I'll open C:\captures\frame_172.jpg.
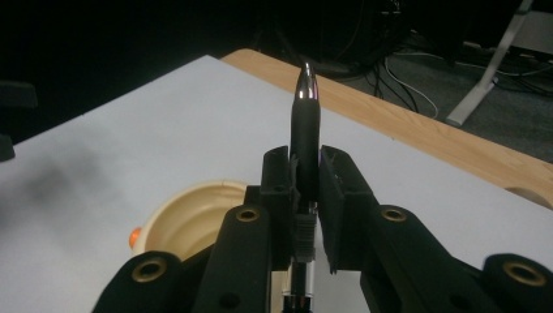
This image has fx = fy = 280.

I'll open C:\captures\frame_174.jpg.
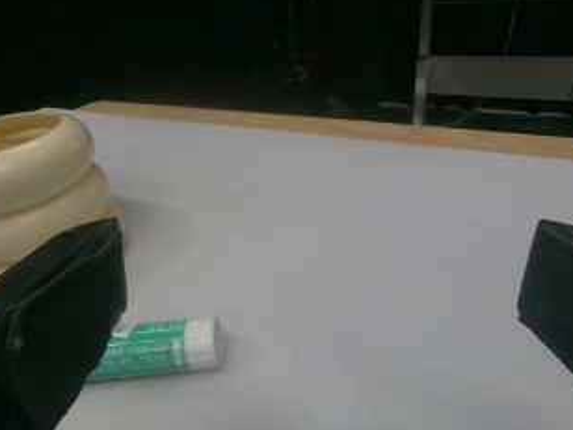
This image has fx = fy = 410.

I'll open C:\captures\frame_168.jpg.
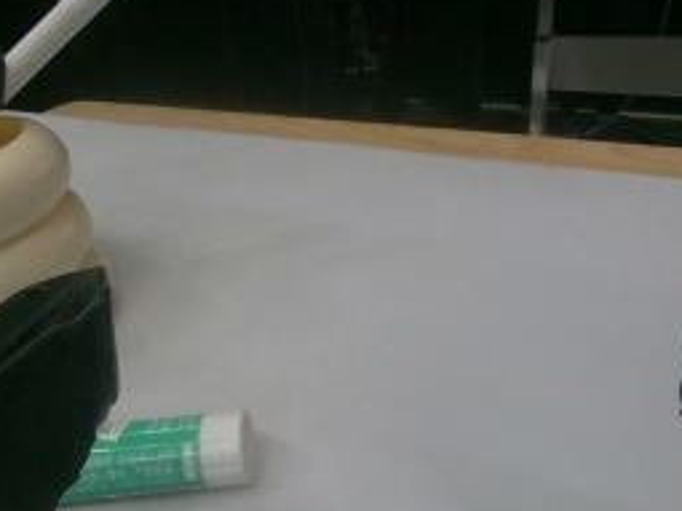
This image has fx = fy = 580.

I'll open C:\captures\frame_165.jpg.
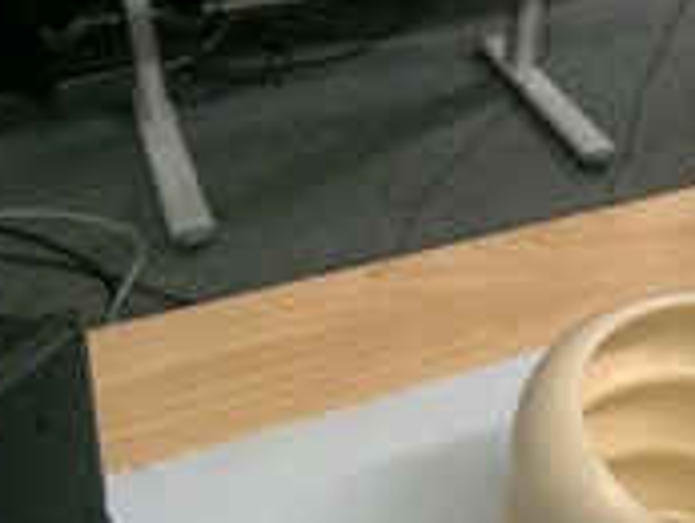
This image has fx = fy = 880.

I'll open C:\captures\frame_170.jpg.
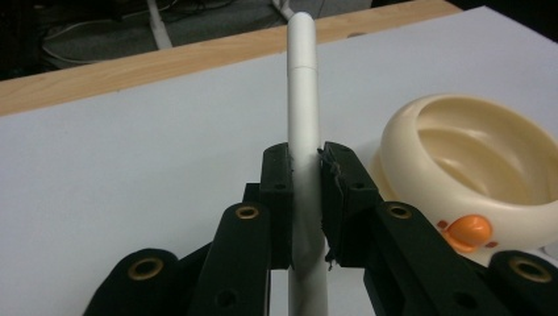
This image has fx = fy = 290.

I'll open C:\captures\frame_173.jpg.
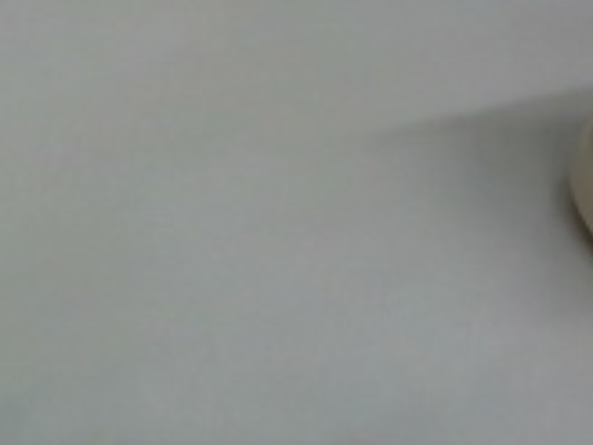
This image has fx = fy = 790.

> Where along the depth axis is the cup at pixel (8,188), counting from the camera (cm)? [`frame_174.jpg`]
It's roughly 21.3 cm from the lens.
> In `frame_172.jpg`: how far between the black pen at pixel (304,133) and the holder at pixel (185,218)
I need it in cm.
About 14.5 cm apart.
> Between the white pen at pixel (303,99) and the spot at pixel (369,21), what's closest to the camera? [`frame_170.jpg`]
The white pen at pixel (303,99), by the look of it.
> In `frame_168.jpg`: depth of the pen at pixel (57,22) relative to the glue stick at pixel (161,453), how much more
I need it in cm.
Something like 5.6 cm.
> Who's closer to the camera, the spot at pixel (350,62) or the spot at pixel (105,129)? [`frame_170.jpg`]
The spot at pixel (105,129), I think.
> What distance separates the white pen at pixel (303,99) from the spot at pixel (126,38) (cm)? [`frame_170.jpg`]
roughly 176.2 cm
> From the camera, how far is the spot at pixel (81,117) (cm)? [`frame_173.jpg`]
Roughly 27.6 cm from the viewpoint.
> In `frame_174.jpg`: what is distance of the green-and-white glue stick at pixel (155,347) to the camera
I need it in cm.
It's about 19.3 cm away.
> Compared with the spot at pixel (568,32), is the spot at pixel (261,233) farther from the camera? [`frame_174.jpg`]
no
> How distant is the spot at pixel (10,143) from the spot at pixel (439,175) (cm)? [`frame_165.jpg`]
Roughly 79.9 cm in a straight line.
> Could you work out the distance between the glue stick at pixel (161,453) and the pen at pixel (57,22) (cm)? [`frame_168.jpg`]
My estimate is 18.6 cm.
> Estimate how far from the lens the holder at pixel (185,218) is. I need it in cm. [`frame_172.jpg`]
It's about 20.8 cm away.
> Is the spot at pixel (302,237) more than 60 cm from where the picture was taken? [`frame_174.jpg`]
no
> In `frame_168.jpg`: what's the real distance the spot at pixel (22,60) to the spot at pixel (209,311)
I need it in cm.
Roughly 14.0 cm in a straight line.
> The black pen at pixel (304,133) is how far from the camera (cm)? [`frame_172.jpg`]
The camera is 9.8 cm from the black pen at pixel (304,133).
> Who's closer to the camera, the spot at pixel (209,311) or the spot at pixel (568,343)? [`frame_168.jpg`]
The spot at pixel (568,343) is in front.
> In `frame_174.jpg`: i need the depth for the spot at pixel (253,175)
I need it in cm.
It's about 37.5 cm away.
